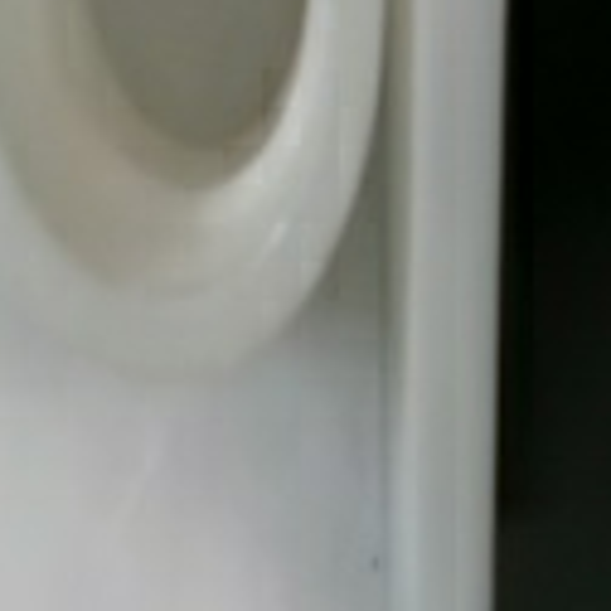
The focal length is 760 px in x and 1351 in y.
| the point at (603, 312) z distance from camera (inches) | 3.6 |
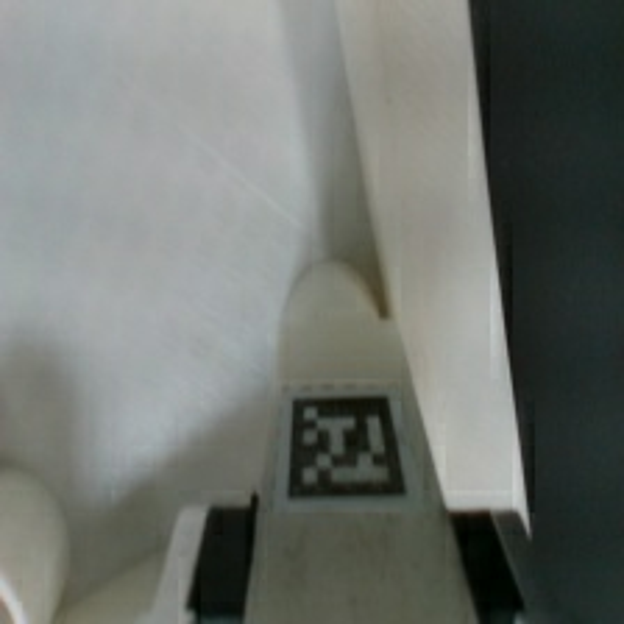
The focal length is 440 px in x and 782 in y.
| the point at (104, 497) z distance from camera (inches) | 6.0 |
